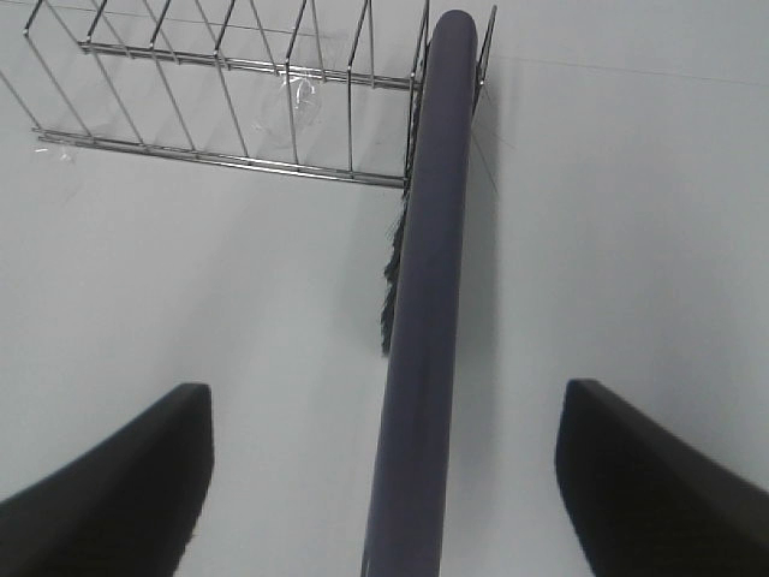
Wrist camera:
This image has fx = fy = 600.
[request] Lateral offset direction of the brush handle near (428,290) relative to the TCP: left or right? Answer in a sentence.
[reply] To reach the brush handle near (428,290), the hand has to go right.
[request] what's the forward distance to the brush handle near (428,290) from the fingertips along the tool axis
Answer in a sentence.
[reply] The gripper's remaining advance to be level with the brush handle near (428,290) is 15.4 cm.
